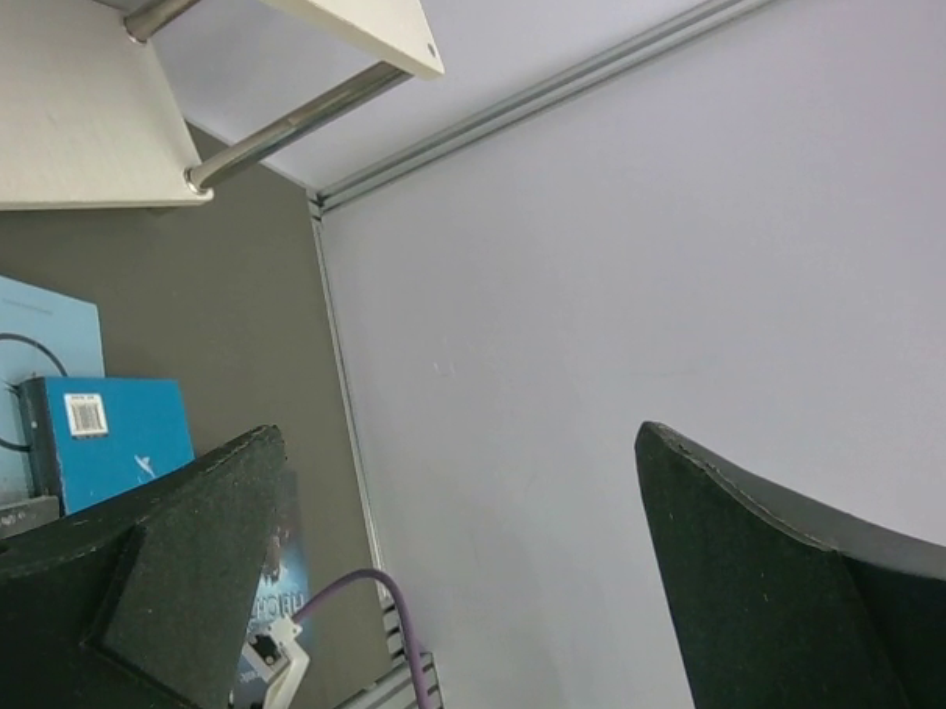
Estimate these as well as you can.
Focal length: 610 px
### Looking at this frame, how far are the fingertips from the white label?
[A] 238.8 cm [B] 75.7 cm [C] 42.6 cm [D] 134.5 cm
C

